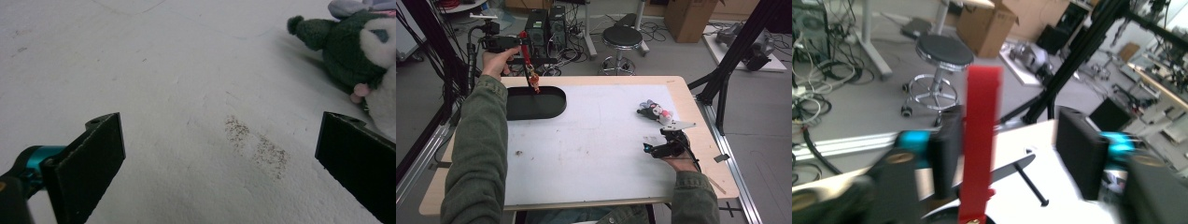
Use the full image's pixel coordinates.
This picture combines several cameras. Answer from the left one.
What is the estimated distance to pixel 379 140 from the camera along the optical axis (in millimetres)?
64

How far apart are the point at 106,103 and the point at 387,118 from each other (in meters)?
0.198

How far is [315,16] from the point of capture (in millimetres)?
222

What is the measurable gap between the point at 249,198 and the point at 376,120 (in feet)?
0.340

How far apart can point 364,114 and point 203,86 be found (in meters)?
0.125

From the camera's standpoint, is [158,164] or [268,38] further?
[268,38]

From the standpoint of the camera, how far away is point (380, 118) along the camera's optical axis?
13.4cm

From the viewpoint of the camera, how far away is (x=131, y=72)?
0.180 metres

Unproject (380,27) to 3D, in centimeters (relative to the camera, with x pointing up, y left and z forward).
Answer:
(5.5, -12.0, 13.2)

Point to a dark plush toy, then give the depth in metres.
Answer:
(354, 52), 0.138 metres

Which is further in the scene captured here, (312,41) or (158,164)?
(312,41)

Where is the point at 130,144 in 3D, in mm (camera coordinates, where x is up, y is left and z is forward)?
(-23, 47, 143)

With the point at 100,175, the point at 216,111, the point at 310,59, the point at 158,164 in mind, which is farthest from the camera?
the point at 310,59

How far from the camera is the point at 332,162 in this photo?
3.25 inches

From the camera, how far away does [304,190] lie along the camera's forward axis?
12.3cm

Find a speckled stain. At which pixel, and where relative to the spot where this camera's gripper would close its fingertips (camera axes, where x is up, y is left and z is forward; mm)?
(256, 144), offset (-16, -32, 29)

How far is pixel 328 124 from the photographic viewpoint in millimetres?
84

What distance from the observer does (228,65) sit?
0.602ft

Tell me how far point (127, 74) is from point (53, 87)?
6.3 cm
